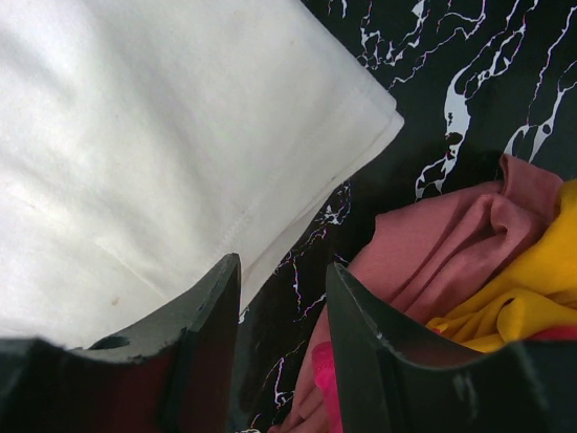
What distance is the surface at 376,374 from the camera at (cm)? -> 6.7
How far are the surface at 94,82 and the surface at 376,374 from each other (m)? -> 0.137
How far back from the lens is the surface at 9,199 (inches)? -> 6.1
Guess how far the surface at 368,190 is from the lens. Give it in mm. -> 210
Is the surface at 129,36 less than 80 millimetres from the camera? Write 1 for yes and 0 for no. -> 0
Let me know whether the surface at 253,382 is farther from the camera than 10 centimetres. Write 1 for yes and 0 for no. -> 1
